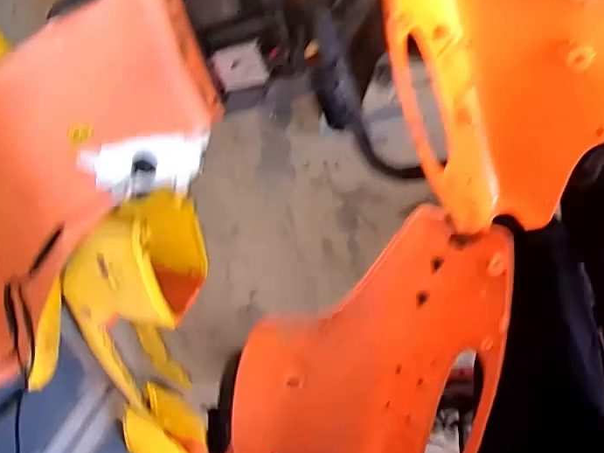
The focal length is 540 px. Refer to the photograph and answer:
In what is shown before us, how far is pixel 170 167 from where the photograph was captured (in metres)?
0.57

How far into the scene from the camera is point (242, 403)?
0.37 meters

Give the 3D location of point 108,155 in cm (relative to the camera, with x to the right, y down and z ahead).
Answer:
(-22.0, -6.5, 57.0)

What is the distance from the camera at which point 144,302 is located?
1.26 metres

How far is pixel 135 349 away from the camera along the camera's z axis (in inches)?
71.85

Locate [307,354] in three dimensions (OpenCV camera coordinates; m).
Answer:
(-0.001, 0.093, 0.393)

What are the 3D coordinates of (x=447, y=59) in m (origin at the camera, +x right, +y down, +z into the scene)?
(0.116, -0.137, 0.412)

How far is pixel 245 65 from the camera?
891mm

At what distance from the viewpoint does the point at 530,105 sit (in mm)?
409

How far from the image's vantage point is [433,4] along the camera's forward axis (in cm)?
37.7

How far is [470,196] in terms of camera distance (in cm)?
45.9

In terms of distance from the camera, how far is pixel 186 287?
4.582 ft
